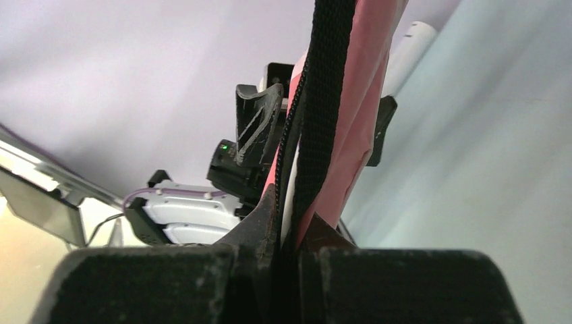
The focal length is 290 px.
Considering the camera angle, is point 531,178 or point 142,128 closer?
point 531,178

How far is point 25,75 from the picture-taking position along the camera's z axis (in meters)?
0.63

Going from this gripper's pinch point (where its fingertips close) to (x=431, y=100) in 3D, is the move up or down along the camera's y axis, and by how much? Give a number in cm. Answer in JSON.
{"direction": "up", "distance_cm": 13.5}

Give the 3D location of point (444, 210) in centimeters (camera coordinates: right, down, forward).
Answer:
(20.6, 6.4, 38.3)

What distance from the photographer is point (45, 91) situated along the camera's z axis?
639mm

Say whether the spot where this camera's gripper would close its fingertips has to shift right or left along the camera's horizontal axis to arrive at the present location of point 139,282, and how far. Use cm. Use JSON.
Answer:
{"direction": "left", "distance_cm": 1.6}

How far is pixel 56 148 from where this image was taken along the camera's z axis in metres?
0.68

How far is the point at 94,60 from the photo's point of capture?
637 millimetres

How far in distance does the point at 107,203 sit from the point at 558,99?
33.77 inches

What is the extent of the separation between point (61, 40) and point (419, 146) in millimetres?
763

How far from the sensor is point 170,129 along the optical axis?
70.9 centimetres

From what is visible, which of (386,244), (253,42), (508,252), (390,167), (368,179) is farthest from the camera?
(253,42)

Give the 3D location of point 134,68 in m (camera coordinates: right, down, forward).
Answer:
(-0.350, -0.214, 0.655)

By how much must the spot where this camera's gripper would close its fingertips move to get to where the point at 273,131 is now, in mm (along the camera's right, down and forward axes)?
(-11, -43, 87)

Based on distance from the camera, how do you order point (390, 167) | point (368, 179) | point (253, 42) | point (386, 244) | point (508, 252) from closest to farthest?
point (508, 252) < point (386, 244) < point (390, 167) < point (368, 179) < point (253, 42)

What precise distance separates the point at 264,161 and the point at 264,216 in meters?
0.16

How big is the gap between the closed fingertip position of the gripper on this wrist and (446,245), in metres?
0.29

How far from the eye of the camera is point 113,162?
703 mm

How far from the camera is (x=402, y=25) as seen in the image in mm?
710

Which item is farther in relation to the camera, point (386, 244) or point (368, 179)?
point (368, 179)

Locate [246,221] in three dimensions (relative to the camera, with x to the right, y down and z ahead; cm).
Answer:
(-1.5, 2.0, 10.2)

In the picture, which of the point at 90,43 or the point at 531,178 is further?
the point at 90,43

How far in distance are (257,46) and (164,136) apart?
314 mm

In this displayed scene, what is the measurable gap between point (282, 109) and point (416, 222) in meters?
0.29

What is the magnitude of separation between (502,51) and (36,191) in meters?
0.85

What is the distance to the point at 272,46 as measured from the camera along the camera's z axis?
0.69 meters

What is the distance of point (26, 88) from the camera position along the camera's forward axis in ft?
2.08
